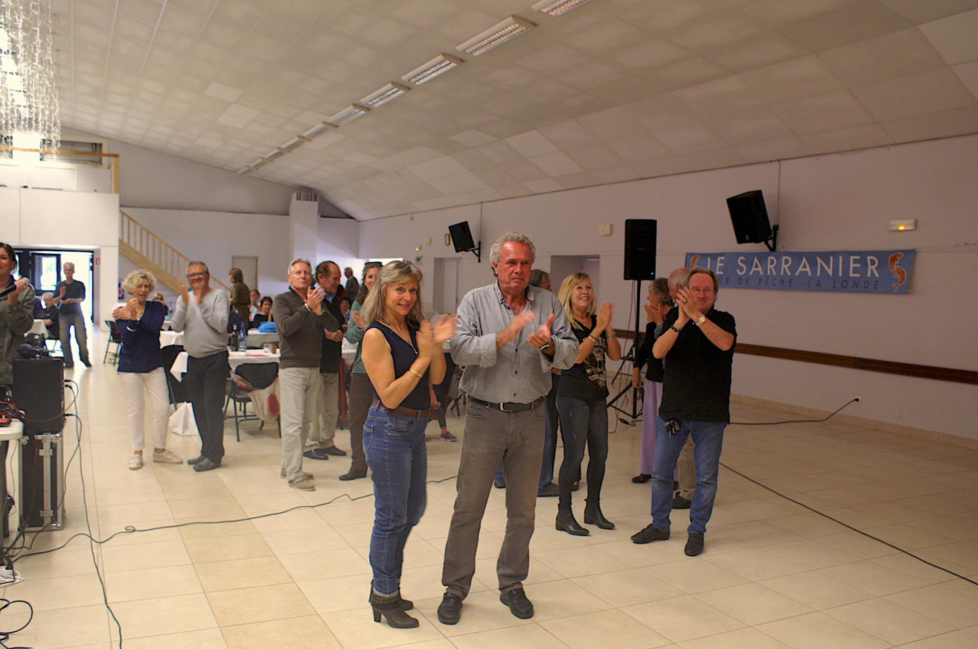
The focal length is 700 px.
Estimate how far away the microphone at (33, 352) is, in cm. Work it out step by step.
Opposite edges: (17, 351), (49, 351)
Real span across the line of sight ≈ 18.4 cm
Apparent span = 49 - 17 = 32 px
Distance from the camera = focal length × real span / apparent span = 700 × 18.4 / 32 = 402.5 cm
